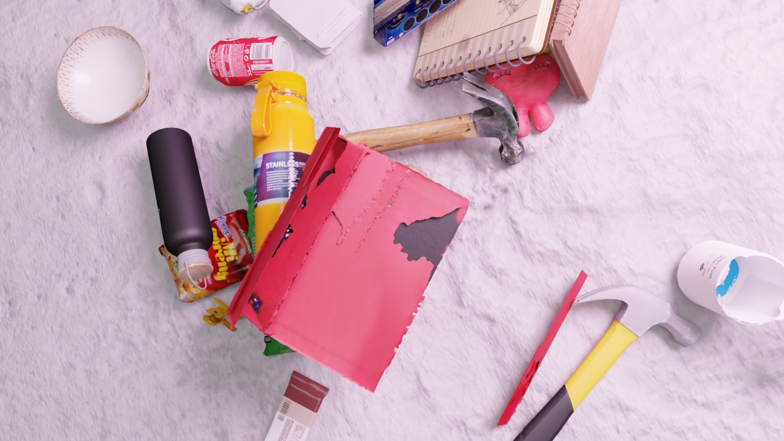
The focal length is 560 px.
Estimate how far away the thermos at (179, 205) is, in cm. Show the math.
Opposite edges: (167, 128), (196, 284)
True size across the view ~ 21.0 cm
Apparent size = sqrt((196 - 167)**2 + (284 - 128)**2) = 159 px
Distance from the camera = focal length * true size / apparent size = 560 * 21.0 / 159 = 74.0 cm
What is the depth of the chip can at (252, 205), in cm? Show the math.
Opposite edges: (243, 191), (283, 354)
True size across the view ~ 21.7 cm
Apparent size = sqrt((283 - 243)**2 + (354 - 191)**2) = 168 px
Distance from the camera = focal length * true size / apparent size = 560 * 21.7 / 168 = 72.3 cm
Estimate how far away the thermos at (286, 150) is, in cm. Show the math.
Opposite edges: (265, 73), (271, 229)
True size across the view ~ 18.7 cm
Apparent size = sqrt((271 - 265)**2 + (229 - 73)**2) = 156 px
Distance from the camera = focal length * true size / apparent size = 560 * 18.7 / 156 = 67.1 cm
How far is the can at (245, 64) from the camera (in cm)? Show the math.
Opposite edges: (206, 63), (293, 59)
True size across the view ~ 12.0 cm
Apparent size = sqrt((293 - 206)**2 + (63 - 59)**2) = 87 px
Distance from the camera = focal length * true size / apparent size = 560 * 12.0 / 87 = 77.2 cm
